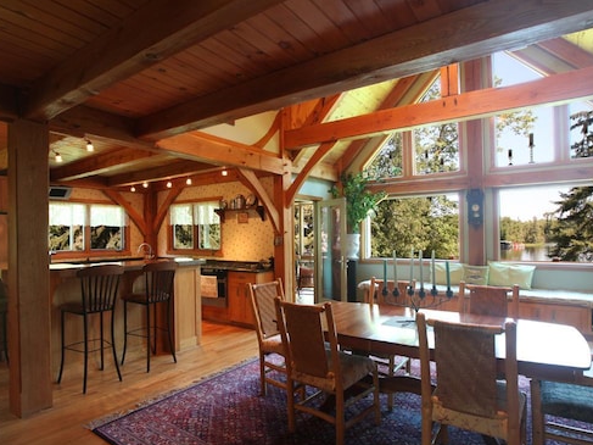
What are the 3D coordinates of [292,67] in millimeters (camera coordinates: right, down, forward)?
(-27, -1032, 2506)

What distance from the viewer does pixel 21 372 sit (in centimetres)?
273

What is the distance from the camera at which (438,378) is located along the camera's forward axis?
1900mm

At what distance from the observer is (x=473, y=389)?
5.96 feet

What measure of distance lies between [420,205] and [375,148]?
1361 millimetres

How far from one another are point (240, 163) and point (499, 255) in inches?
169

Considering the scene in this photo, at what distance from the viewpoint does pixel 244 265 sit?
629 centimetres

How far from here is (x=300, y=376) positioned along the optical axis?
2.45m

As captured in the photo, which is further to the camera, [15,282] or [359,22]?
[15,282]

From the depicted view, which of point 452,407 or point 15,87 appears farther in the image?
point 15,87

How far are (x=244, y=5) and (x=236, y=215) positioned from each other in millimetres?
5445

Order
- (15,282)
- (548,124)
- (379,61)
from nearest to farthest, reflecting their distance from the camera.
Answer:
(379,61), (15,282), (548,124)

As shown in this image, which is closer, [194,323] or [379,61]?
[379,61]

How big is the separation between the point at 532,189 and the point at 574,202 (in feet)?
1.87

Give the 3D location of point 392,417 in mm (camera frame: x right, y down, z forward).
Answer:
(696, 1416, 2663)

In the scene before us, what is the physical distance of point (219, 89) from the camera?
9.53 ft

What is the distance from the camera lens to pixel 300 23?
2.05m

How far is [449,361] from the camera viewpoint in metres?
1.85

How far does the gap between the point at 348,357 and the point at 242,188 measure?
14.8 ft

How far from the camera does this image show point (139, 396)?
9.99 feet

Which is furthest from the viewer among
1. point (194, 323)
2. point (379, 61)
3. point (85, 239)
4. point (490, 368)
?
point (85, 239)

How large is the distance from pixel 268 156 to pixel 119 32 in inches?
131

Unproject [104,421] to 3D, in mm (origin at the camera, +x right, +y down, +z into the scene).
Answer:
(-1386, 1429, 2624)
